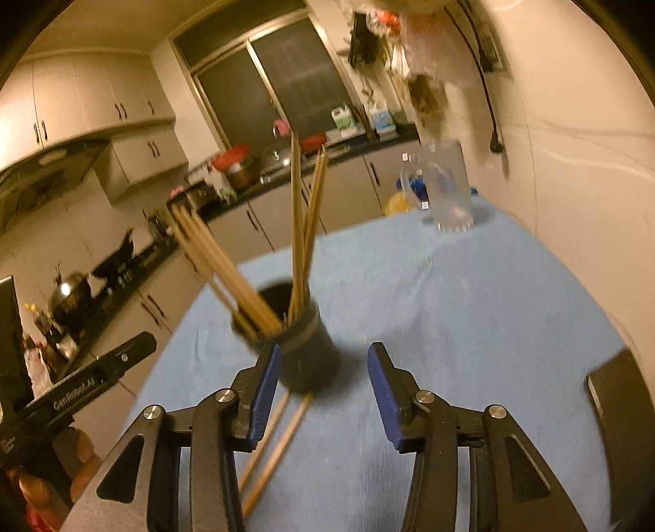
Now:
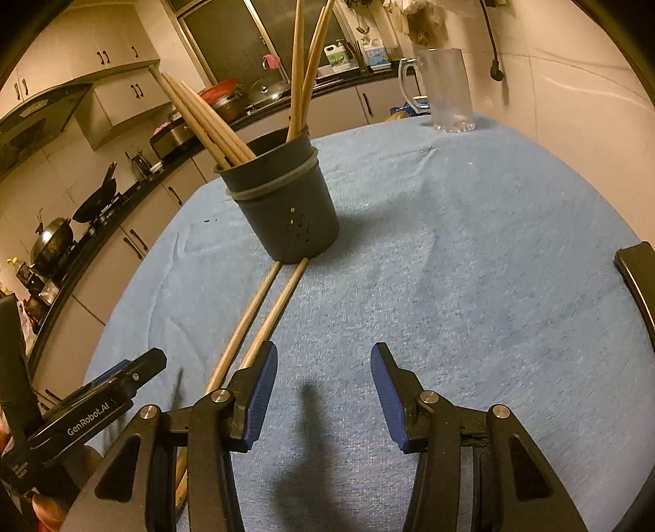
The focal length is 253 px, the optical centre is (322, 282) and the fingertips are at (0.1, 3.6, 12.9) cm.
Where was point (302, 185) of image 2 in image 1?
[307, 344]
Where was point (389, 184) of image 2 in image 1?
[387, 313]
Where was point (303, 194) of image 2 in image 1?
[308, 348]
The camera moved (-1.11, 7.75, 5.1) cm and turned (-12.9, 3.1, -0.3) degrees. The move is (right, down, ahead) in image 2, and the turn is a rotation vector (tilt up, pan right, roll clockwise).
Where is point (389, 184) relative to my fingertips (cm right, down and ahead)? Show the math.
Same point in image 1: (387, 313)
Lens distortion: too large to triangulate
Estimated depth ≈ 25.9 cm
Right of the camera ≈ 7.4 cm
Down from the camera ≈ -10.9 cm
From the fingertips = (right, down, depth) − fingertips = (7.4, -10.9, 25.9) − (0.1, 3.6, 12.9) = (7.3, -14.5, 13.0) cm
Would closing now pinch that exact spot? no
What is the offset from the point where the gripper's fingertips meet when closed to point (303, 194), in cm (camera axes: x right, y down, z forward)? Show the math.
Same point in image 1: (308, 348)
Lens distortion: too large to triangulate
Estimated depth ≈ 18.0 cm
Right of the camera ≈ -1.4 cm
Down from the camera ≈ -6.6 cm
From the fingertips = (right, down, depth) − fingertips = (-1.4, -6.6, 18.0) − (0.1, 3.6, 12.9) = (-1.5, -10.2, 5.1) cm
Would closing now pinch that exact spot? no
